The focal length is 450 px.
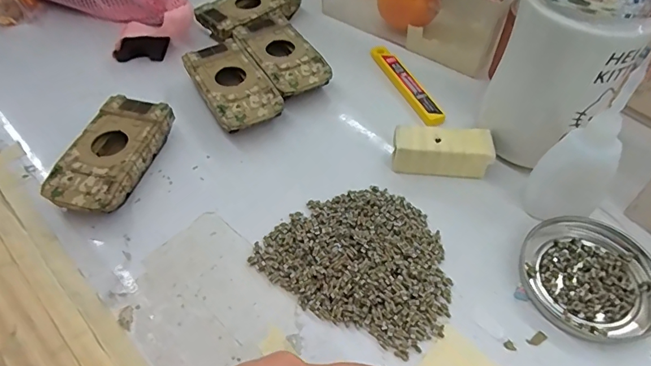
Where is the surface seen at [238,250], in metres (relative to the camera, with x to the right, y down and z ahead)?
(-0.055, 0.043, 0.287)

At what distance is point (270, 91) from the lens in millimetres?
351

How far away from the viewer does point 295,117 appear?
14.17 inches

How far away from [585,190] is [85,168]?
1.049 feet

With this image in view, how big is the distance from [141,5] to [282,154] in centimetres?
22.7

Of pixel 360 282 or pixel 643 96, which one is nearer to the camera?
pixel 360 282

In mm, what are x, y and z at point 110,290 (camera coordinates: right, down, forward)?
(-129, 65, 271)

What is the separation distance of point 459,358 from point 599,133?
0.483 ft

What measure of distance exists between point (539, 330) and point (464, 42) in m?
0.236

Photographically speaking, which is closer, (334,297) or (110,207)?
(334,297)

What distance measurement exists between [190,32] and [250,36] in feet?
0.220

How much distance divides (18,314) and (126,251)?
0.065m

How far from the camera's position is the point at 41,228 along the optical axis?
298 mm

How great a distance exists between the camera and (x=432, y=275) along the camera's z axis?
0.891 ft

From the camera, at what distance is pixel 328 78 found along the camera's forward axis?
370 mm

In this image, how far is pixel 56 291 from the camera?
27.0 centimetres

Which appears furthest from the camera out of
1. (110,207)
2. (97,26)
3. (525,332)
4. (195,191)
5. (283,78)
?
(97,26)

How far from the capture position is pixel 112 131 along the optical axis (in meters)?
0.327

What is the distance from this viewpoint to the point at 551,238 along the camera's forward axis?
0.287 m

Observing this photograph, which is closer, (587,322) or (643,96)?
(587,322)

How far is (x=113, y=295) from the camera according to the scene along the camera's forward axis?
27.0 cm

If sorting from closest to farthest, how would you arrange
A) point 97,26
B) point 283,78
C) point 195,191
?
point 195,191
point 283,78
point 97,26

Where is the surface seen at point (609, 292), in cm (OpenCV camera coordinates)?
(16.7, 6.5, 26.6)
